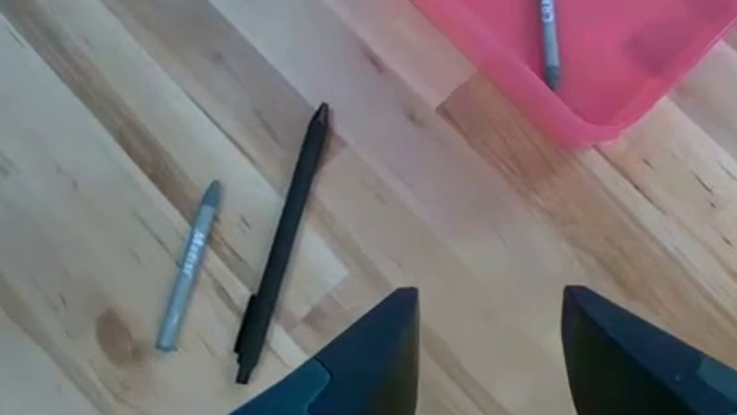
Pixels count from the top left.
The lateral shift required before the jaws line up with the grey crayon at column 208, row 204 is 5 in left.
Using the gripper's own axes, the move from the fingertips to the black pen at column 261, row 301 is 4 in left, 3 in down and 6 in forward.
